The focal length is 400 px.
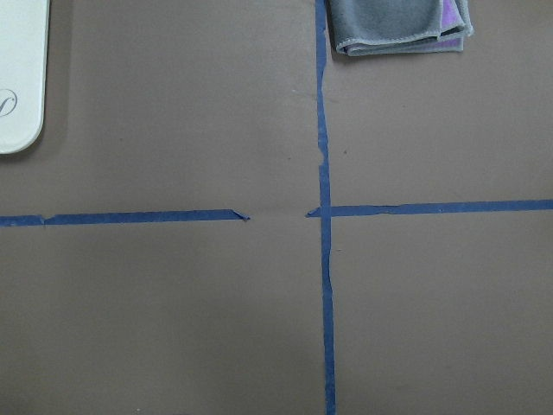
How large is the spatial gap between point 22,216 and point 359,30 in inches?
14.37

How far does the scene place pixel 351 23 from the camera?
0.376 metres

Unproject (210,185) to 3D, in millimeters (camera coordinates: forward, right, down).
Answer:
(386, -65, -20)

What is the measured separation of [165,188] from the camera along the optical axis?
1.263 feet

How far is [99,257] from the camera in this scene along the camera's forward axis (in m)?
0.381

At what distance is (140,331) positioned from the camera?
38.0cm

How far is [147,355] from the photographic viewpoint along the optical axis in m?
0.379

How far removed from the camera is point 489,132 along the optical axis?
1.299 feet

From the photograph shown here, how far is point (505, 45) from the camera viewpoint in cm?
40.0

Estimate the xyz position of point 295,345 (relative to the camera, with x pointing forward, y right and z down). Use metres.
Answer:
(0.384, 0.018, 0.134)

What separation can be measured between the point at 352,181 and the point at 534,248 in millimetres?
192

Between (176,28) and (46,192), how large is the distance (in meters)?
0.202

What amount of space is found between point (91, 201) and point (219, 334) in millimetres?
177

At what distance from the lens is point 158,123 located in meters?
0.386

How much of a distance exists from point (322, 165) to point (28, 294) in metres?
0.306

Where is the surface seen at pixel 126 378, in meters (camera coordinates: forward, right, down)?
(0.378, -0.143, 0.163)

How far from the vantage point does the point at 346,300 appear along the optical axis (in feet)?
1.268

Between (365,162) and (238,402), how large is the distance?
0.260m
